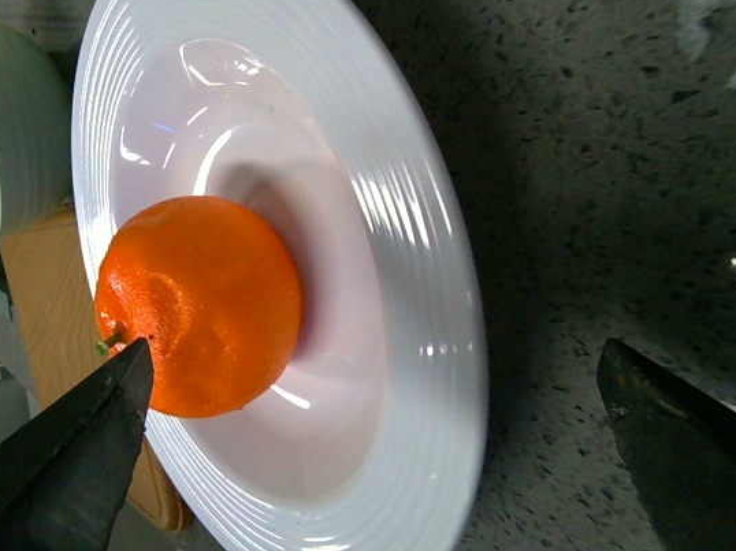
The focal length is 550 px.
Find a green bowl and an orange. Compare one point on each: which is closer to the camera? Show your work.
Green bowl: at (4, 93), depth: about 27.4 cm
Orange: at (199, 278), depth: about 16.0 cm
Comparison: 16.0 < 27.4
Closer to the camera: orange
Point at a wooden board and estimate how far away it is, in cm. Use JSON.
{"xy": [52, 300], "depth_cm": 42.2}
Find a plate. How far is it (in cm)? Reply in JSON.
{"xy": [234, 79], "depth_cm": 18.2}
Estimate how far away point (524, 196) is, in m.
0.126
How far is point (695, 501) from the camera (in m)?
0.079
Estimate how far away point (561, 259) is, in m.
0.123
